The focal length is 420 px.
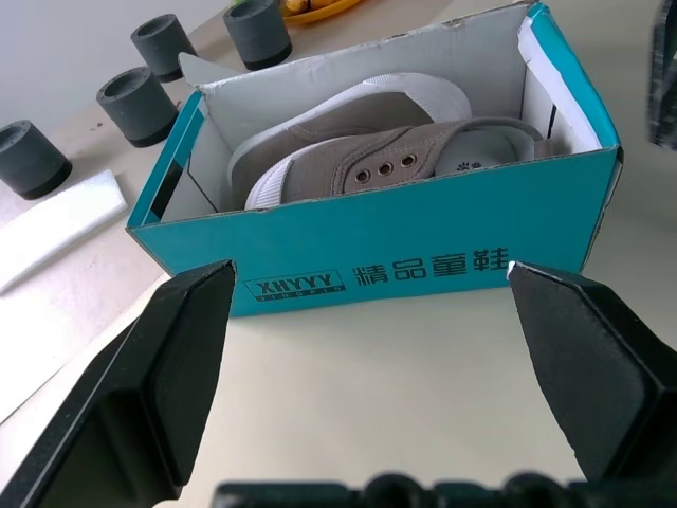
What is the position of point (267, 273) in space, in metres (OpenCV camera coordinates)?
(-0.034, 0.008, 0.196)

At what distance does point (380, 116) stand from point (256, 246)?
0.351 ft

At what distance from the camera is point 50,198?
14.46 inches

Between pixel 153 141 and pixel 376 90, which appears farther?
pixel 153 141

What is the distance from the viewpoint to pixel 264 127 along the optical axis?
0.265 metres

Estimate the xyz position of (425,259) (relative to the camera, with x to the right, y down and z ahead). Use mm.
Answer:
(37, 2, 181)

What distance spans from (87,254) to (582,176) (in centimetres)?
31.9

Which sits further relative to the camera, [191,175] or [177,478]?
[191,175]

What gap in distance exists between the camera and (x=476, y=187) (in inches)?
5.75

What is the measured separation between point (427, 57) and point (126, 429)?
0.228 m

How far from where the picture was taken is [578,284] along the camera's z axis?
0.250 ft

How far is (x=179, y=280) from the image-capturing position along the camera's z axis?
84 millimetres

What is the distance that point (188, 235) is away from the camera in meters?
0.176

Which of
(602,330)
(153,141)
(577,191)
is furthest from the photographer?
(153,141)

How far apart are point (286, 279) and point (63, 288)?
0.193 m

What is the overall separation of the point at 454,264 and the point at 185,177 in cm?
14.6

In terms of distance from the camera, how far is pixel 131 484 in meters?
0.061

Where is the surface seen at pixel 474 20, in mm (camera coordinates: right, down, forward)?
(69, -121, 212)

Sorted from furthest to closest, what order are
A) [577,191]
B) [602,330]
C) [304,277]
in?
[304,277] → [577,191] → [602,330]

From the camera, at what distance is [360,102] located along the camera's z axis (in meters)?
0.231

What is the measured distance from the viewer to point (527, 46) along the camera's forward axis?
205mm

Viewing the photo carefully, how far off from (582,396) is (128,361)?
0.249 ft

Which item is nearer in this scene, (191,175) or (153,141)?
(191,175)
